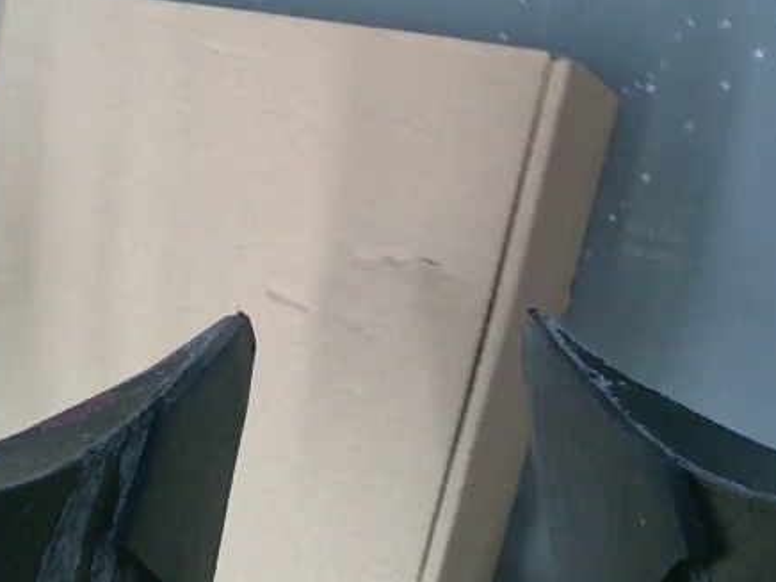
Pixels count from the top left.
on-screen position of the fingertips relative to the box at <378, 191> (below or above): below
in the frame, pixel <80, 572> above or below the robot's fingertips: below
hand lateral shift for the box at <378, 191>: left by 4 mm
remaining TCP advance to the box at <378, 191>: 59 mm
